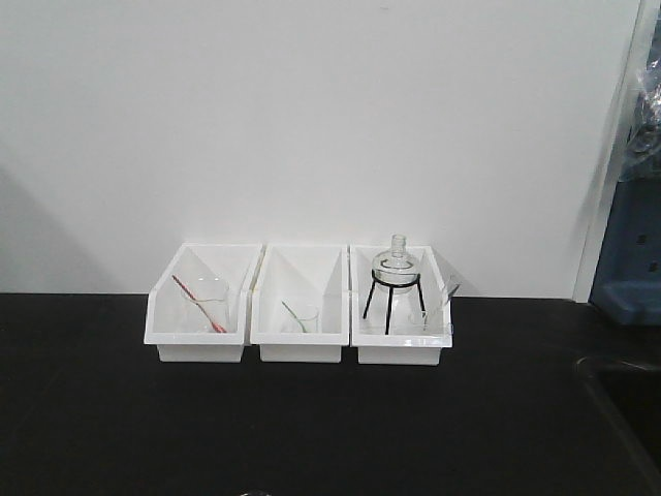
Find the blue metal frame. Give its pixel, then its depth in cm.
(626, 286), 94.9 cm
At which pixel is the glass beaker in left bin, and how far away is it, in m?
(212, 293), 0.985 m
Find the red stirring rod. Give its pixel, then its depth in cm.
(177, 279), 85.7 cm
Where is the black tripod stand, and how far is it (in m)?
(368, 303), 0.985 m
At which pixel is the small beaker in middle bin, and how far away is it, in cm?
(297, 322), 89.9 cm
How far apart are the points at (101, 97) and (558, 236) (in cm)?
86.2
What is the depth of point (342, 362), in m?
0.82
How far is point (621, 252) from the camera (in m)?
0.93
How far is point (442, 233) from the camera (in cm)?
95.2
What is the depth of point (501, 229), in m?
0.96
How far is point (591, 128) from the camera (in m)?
0.88
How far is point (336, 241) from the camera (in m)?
0.97
